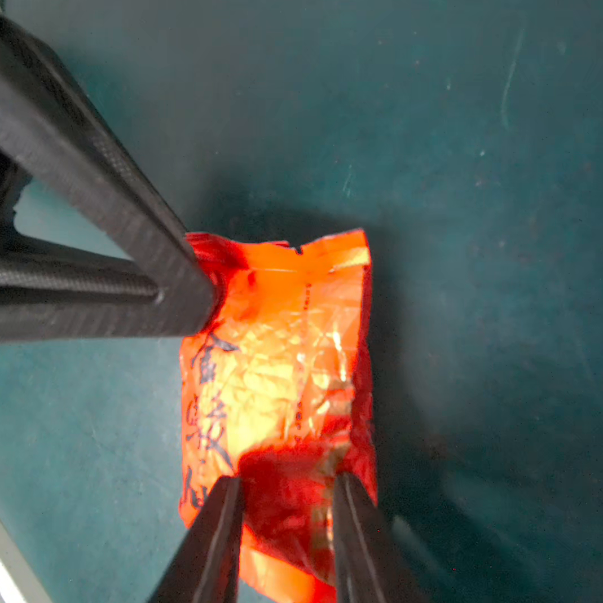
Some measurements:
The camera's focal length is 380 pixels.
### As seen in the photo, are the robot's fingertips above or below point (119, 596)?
Above.

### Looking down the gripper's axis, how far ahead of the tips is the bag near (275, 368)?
1.5 cm.

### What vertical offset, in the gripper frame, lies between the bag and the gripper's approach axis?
Up: 2.8 cm.

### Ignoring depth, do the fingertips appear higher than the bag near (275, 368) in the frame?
No.

